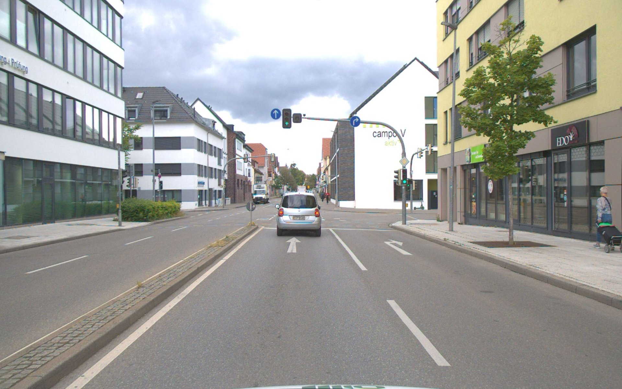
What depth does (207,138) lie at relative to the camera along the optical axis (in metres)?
64.5

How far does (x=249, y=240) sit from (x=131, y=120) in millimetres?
44433

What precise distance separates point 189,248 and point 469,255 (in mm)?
7747

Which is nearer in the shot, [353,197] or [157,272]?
[157,272]

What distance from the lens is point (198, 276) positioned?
946cm

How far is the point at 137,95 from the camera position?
60957 millimetres

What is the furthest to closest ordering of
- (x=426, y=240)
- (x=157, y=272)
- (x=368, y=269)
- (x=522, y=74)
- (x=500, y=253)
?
(x=426, y=240), (x=522, y=74), (x=500, y=253), (x=368, y=269), (x=157, y=272)

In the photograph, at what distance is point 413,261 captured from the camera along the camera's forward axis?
39.7 ft

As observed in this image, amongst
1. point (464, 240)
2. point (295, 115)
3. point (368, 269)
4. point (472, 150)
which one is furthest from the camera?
point (295, 115)

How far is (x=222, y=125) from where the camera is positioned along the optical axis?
75.9 metres

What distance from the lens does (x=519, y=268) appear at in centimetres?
1099

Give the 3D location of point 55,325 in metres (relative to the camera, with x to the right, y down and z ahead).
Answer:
(-2.97, 1.46, 5.95)

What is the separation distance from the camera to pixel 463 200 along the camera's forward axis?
1152 inches

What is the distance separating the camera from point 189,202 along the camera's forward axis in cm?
5738

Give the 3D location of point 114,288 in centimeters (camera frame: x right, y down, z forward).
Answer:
(-329, 150, 852)

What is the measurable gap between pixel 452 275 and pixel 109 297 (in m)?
6.17

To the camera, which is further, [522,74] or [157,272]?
[522,74]

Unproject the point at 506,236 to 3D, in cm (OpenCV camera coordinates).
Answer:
(634, 143, 1742)

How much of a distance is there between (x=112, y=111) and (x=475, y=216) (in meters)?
25.6

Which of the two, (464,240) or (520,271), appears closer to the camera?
(520,271)

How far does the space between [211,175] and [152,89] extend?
40.8 feet

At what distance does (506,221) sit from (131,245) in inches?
619

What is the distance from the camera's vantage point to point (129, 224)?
1196 inches
